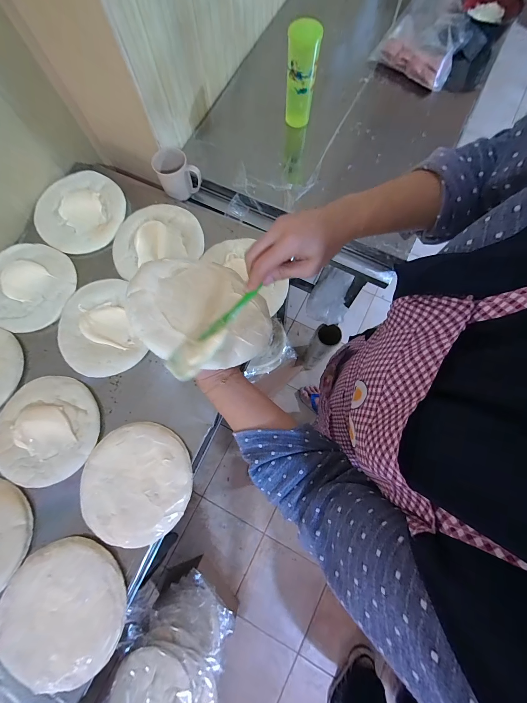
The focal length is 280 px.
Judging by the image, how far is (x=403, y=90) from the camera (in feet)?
2.440

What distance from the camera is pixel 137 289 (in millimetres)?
361

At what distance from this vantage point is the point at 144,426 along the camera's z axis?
538 mm

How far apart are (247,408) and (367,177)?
658 mm

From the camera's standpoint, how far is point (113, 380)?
57.9 centimetres

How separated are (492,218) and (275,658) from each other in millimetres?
1601

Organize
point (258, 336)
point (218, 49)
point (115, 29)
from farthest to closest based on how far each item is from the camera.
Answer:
point (218, 49) → point (115, 29) → point (258, 336)

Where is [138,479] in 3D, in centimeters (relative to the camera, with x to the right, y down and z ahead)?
(-22.5, 23.0, 50.6)

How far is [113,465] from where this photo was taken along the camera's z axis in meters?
0.516

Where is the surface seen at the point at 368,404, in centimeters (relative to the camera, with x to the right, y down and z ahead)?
(9.0, 4.5, 24.3)

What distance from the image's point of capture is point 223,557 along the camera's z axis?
47.06 inches

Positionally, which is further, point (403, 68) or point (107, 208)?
point (403, 68)

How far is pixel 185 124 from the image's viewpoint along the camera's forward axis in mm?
694

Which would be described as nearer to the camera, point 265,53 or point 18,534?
point 18,534

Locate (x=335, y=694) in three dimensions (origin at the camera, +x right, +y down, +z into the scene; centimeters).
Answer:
(29.1, 137.7, 114.1)

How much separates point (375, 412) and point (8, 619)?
0.663 meters

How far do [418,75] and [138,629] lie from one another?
1.626 m

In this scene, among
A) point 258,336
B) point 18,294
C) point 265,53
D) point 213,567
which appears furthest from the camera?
point 213,567

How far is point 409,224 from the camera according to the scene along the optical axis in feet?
1.049

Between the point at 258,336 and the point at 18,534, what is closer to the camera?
the point at 258,336

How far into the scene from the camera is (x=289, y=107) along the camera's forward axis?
2.246 ft

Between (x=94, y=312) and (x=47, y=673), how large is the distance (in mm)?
601

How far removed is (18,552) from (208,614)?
670 mm
